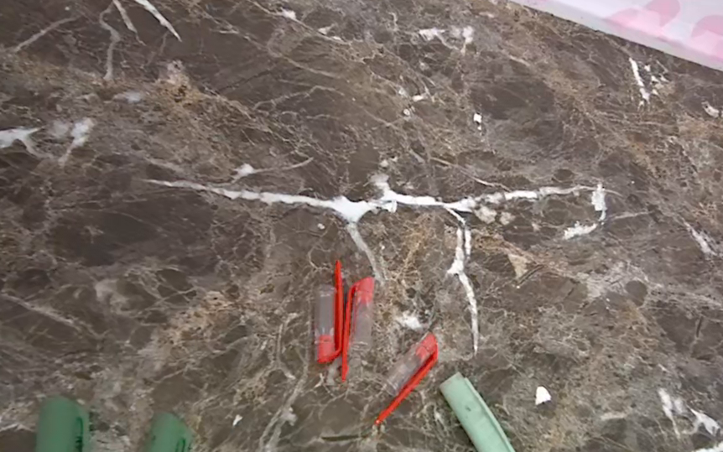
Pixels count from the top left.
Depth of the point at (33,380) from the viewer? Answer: 251 millimetres
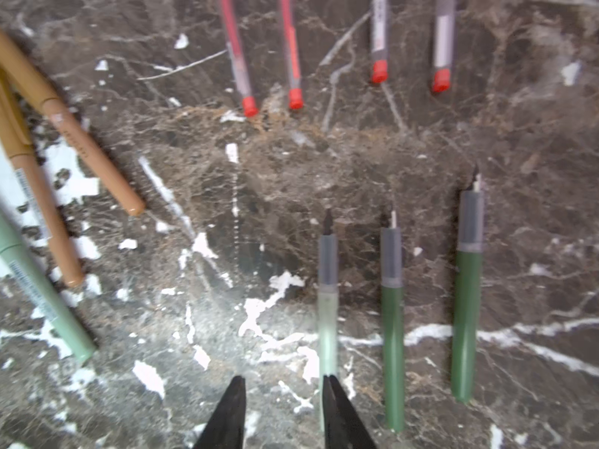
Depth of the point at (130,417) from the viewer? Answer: 159 millimetres
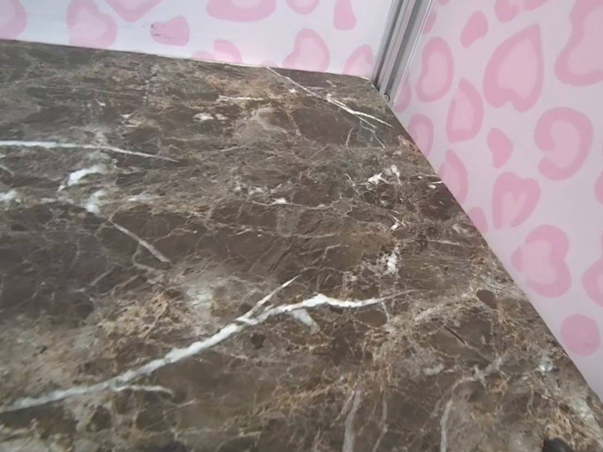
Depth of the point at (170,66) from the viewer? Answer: 386 millimetres
